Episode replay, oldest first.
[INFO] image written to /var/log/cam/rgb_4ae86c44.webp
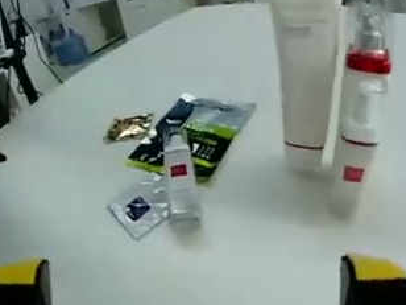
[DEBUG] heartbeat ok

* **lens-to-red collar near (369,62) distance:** 165 mm
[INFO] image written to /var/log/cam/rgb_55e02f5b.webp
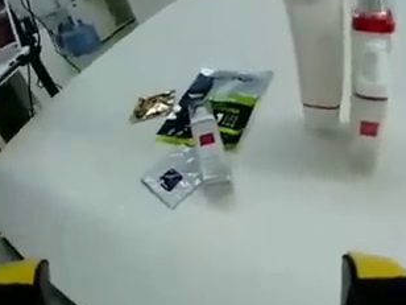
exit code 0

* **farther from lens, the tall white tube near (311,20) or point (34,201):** Point (34,201)
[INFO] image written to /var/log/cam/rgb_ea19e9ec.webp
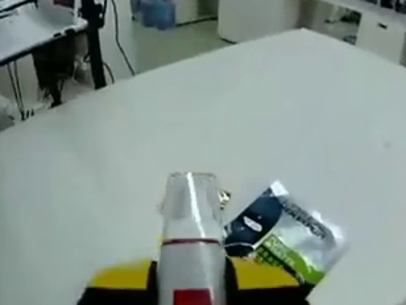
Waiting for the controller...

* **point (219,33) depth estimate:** 2946 mm
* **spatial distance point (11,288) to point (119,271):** 221 mm
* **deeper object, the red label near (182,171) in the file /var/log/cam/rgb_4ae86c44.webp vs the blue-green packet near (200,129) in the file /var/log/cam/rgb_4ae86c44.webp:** The blue-green packet
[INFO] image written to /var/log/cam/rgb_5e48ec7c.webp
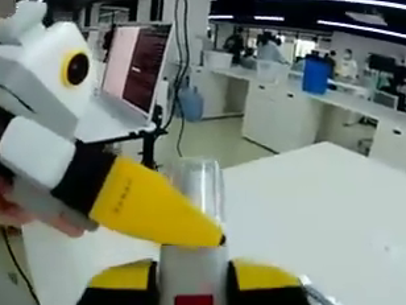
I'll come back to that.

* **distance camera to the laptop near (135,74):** 665 mm
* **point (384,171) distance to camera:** 889 mm
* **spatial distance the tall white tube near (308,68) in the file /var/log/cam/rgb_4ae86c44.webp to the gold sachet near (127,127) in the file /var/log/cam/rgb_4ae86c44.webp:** 272 mm
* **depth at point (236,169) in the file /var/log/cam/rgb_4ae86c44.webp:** 288 mm
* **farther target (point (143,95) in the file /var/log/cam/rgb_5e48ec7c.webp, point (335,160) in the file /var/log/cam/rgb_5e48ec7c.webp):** Point (335,160) in the file /var/log/cam/rgb_5e48ec7c.webp
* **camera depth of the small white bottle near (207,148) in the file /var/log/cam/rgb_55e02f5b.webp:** 263 mm
